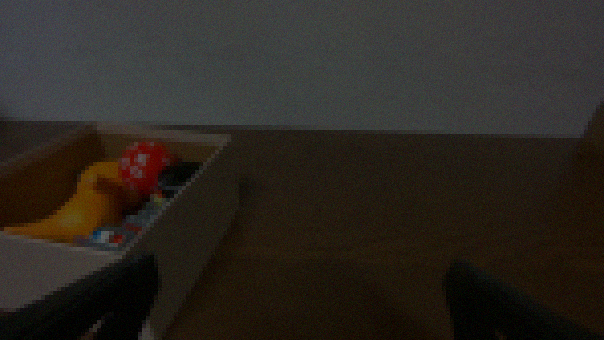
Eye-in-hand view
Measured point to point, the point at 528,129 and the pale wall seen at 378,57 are 34.5 centimeters apart.
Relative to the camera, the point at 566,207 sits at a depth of 41.1 centimeters.
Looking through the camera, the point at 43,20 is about 54.1 centimeters away.
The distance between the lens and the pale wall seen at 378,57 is 55.1 centimeters.
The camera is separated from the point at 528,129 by 60.8 centimeters.
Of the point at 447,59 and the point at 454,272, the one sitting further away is the point at 447,59.
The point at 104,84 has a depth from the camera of 59.6 centimeters.
